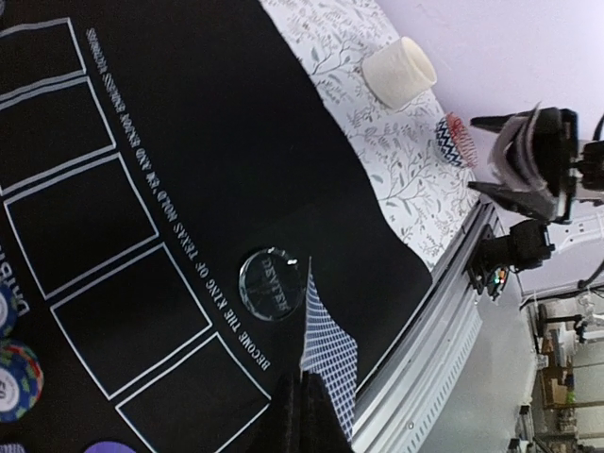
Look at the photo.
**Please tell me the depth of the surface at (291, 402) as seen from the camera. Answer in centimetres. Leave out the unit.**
7.3

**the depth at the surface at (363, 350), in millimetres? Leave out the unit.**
286

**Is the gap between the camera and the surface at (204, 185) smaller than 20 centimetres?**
no

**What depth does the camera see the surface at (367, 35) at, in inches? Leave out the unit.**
21.3

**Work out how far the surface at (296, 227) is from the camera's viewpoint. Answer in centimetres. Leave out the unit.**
30.1

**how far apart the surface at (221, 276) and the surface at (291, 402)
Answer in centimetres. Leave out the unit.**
17.8

